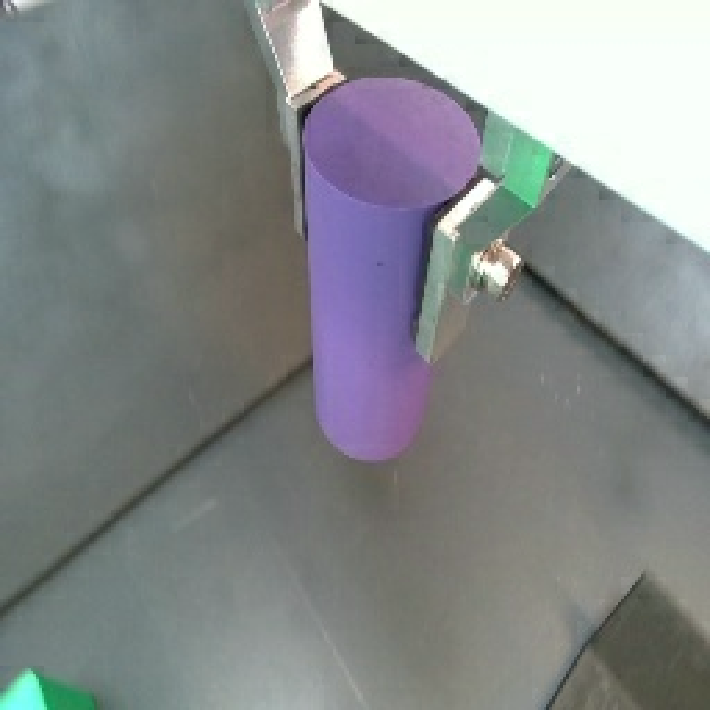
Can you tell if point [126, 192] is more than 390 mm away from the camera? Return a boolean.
False
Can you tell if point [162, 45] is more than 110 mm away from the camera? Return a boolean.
True
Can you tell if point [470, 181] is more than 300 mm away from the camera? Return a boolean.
False
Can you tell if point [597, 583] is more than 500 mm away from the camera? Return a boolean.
False
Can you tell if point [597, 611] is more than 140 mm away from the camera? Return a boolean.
True
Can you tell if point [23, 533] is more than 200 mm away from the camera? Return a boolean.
True
